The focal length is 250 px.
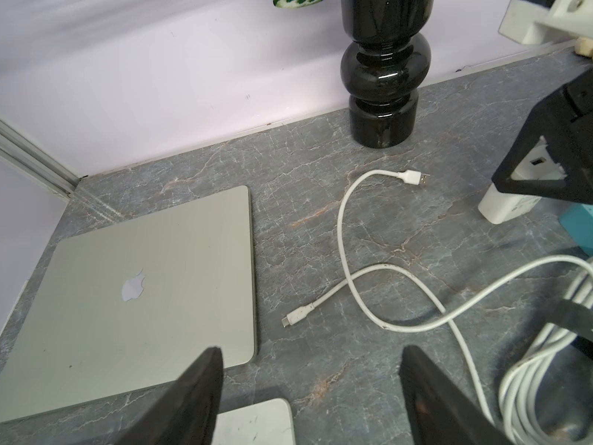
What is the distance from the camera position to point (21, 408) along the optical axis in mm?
271

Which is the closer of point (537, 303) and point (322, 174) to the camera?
point (537, 303)

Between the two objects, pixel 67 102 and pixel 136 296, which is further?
pixel 67 102

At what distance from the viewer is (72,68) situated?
0.370 m

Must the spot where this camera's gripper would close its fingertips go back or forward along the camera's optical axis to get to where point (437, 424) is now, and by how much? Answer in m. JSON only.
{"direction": "back", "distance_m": 0.025}

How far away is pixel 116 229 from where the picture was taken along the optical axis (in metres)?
0.374

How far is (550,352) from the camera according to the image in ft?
0.578

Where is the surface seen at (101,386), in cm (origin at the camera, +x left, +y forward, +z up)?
(19.8, 26.2, -15.7)

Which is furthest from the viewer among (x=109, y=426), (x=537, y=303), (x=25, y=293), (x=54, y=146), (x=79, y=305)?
(x=54, y=146)

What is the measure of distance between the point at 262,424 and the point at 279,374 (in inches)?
1.50

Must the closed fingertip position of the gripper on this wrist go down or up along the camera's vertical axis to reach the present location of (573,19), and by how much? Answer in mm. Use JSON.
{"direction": "up", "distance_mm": 152}

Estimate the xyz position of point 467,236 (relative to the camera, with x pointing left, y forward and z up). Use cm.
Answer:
(-18.1, 25.8, -1.4)

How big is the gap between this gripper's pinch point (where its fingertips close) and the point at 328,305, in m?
0.168

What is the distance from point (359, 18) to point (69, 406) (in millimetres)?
466

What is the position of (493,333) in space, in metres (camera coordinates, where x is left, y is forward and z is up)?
(-0.171, 0.210, -0.090)

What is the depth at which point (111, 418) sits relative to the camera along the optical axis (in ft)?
0.832

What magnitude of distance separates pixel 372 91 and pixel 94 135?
47.5 centimetres

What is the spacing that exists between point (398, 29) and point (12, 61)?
511 mm

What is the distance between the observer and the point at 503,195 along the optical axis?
8.78 inches

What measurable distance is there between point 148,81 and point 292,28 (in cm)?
23.6

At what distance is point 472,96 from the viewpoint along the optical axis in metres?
0.358

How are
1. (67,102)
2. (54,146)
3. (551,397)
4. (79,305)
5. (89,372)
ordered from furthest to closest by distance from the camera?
(54,146) > (67,102) > (79,305) > (89,372) > (551,397)

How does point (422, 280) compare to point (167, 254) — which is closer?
point (422, 280)

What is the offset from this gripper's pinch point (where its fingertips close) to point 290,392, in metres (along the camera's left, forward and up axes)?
(0.009, 0.132, -0.095)

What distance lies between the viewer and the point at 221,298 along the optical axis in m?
0.278

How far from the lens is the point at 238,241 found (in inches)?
12.25

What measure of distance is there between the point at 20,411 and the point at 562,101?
524mm
